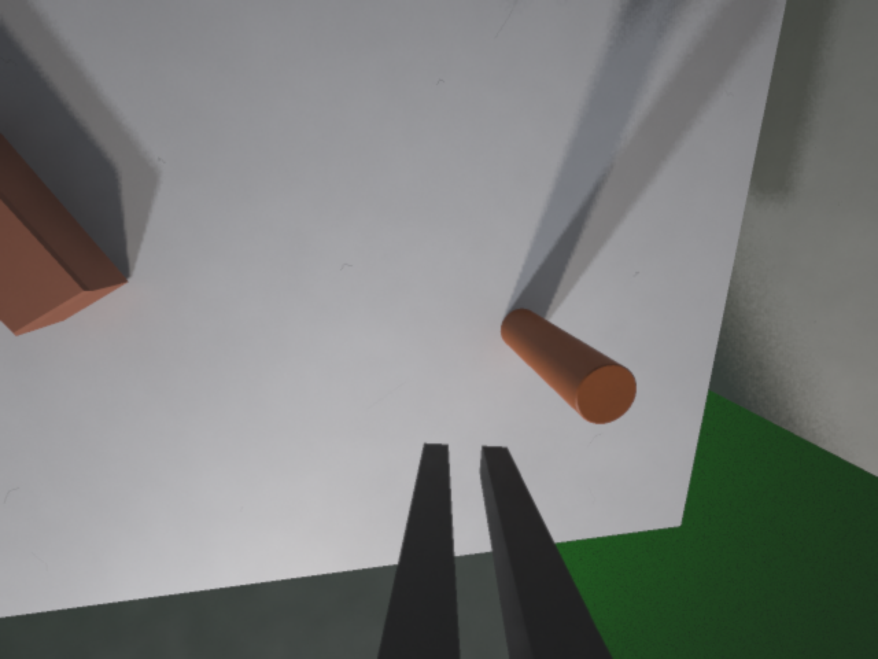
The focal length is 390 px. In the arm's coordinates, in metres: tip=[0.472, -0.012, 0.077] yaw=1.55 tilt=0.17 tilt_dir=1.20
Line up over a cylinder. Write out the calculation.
Cylinder: pixel (571, 367)
Spot straight below the gripper: (429, 361)
Offset right in the picture: about 0.036 m
Offset up in the picture: about 0.023 m
Picture right, in the arm's axes = (cos(yaw), sin(yaw)) = (cos(1.55), sin(1.55)) = (0.021, 1.000)
Picture up, in the arm's axes = (-sin(yaw), cos(yaw)) = (-1.000, 0.021)
Move = offset right * picture right + offset up * picture up = 0.036 * (0.021, 1.000) + 0.023 * (-1.000, 0.021) = (-0.022, 0.036) m
Target = tip + move = (0.472, -0.012) + (-0.022, 0.036) = (0.450, 0.024) m
Distance to move = sqrt((-0.022)^2 + 0.036^2) = 0.042 m
Lined up to begin with (within 0.02 m)? 0.042 >= 0.02, so no
